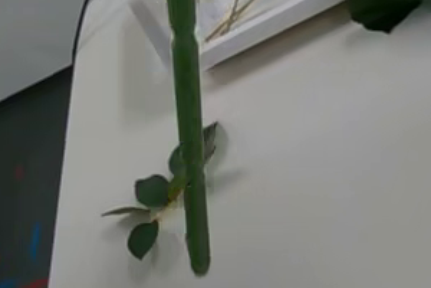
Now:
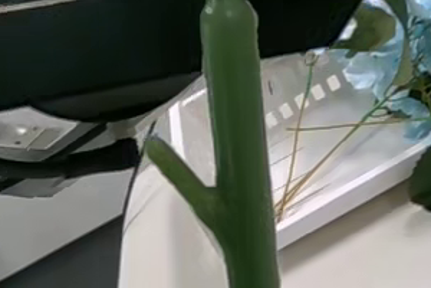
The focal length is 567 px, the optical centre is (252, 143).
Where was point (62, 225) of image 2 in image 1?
[23, 66]
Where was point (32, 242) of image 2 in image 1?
out of view
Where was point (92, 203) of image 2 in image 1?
[54, 46]
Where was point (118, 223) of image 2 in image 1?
hidden
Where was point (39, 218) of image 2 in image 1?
out of view
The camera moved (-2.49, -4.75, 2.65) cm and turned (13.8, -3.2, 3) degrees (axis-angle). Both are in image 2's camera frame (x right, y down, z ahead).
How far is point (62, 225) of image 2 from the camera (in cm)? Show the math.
In image 1: (23, 66)
Lens distortion: small
Corrected for the turn = (23, 66) rotated by (-13.8, 3.2, -3) degrees = (59, 214)
Parallax in y = 214 - 225 = -11 px
Pixels from centre = 214 - 143 = 71 px
Depth = (focal length * move down - pixels from centre * move ahead) / parallax = (567 * (-4.75) - 71 * 2.65) / (-11) = (-2693.25 - 188.15) / (-11) = -2881.4 / (-11) = 261.9 cm
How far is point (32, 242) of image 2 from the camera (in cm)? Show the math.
In image 1: out of view, so can't triangulate
Depth by eye ≈ 259.8 cm
